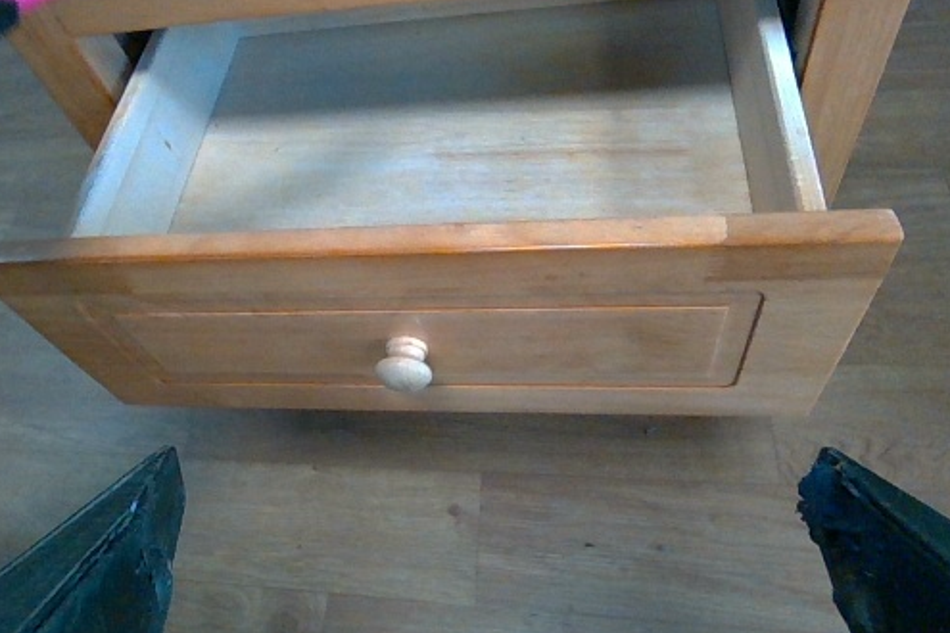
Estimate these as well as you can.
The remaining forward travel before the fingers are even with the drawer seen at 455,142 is 36 cm.
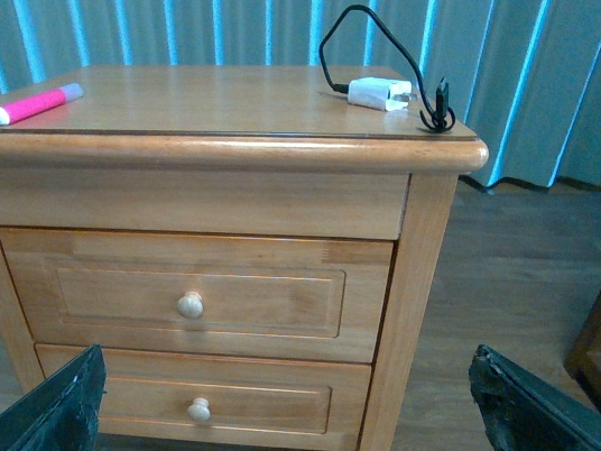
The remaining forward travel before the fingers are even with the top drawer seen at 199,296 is 28 cm.
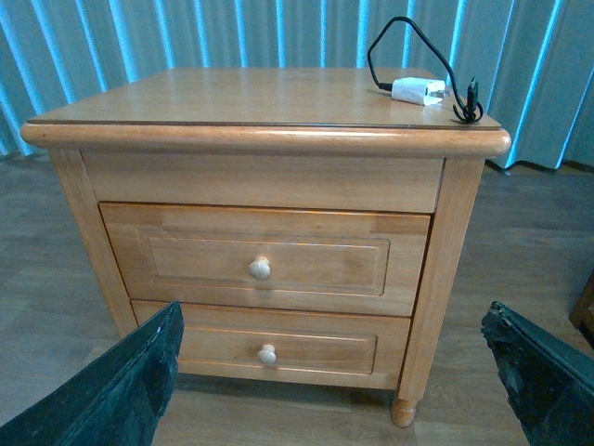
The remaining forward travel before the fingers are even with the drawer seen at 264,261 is 27 cm.
